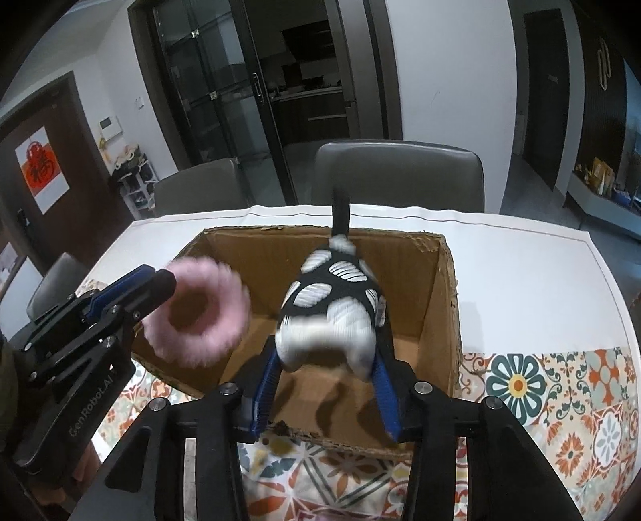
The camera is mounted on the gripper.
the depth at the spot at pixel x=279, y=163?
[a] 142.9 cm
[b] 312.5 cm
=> a
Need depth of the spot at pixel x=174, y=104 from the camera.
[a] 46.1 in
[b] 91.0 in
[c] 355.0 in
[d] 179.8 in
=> a
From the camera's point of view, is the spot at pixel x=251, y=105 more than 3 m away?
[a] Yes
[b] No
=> b
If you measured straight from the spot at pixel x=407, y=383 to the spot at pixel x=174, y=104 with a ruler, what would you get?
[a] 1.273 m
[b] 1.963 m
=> b
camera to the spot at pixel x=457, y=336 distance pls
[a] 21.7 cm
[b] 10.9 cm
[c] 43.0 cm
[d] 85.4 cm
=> b
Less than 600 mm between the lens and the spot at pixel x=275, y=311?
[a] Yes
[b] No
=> a
